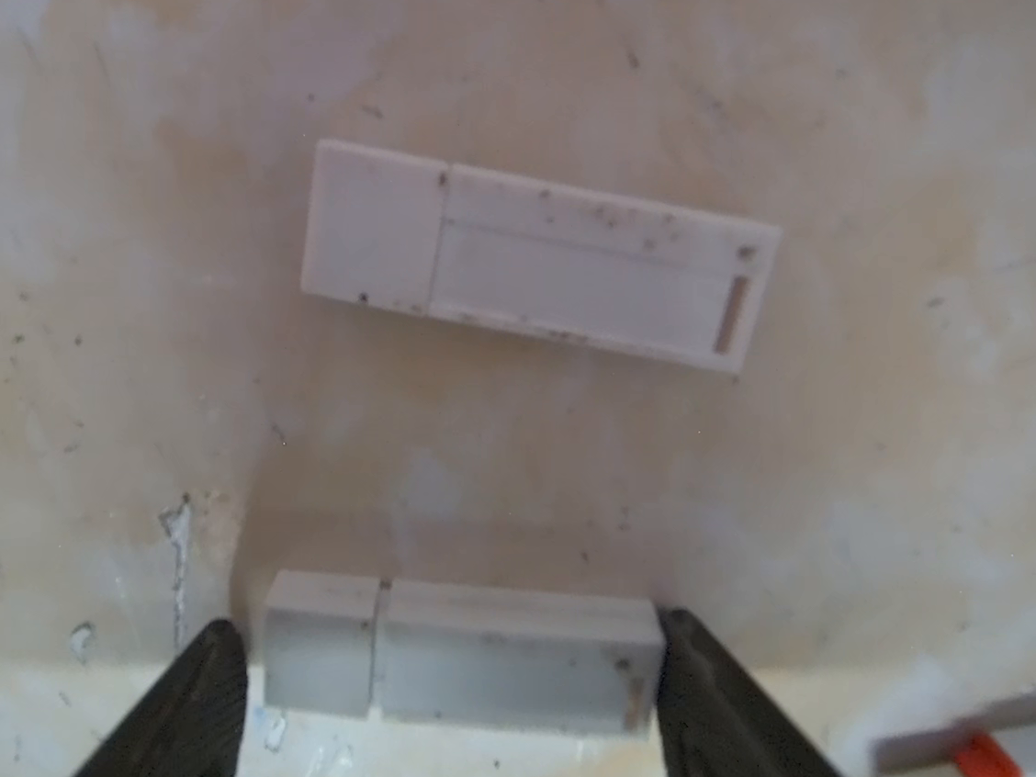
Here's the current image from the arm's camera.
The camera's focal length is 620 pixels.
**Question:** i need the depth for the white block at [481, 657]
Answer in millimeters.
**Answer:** 88

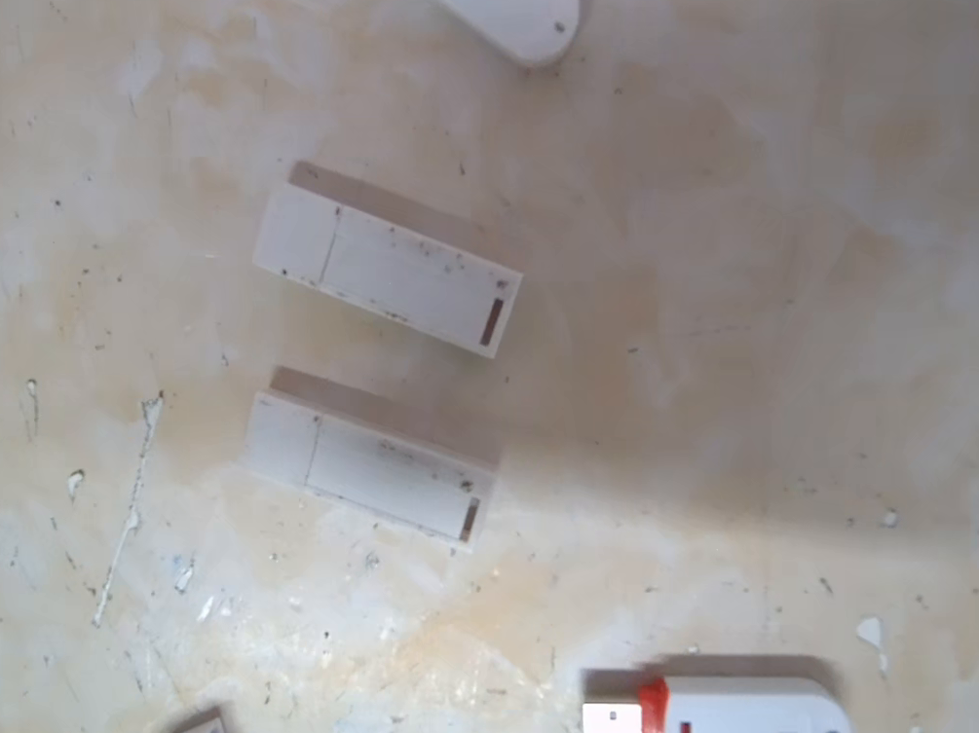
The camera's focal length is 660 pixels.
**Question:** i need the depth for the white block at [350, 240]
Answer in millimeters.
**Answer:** 137

